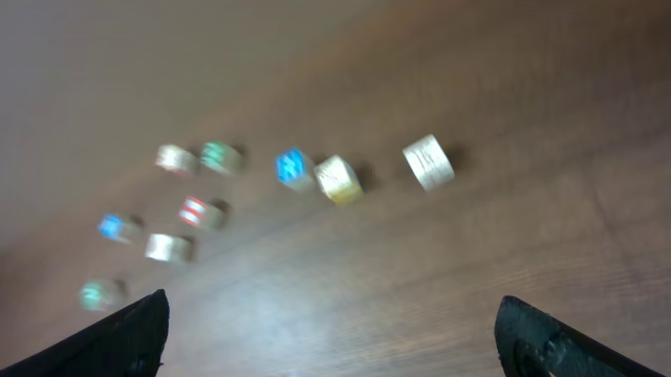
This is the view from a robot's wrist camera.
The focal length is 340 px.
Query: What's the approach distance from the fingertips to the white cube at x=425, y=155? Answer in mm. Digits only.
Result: 214
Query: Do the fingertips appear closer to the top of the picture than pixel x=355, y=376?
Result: yes
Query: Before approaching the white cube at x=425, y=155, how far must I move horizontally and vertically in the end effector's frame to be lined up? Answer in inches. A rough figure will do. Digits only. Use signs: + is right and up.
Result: [3, -1]
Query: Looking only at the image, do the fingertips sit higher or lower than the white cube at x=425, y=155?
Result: lower
